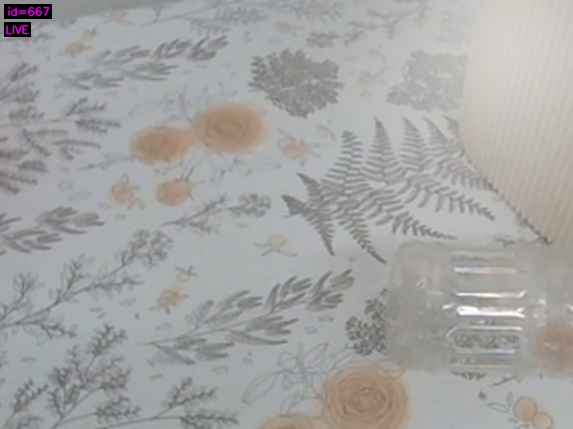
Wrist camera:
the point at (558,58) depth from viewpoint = 0.357 m
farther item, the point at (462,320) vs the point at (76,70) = the point at (76,70)
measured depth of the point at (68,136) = 0.475 m
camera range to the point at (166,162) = 0.464 m
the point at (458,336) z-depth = 0.351 m
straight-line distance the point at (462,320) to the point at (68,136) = 0.254 m
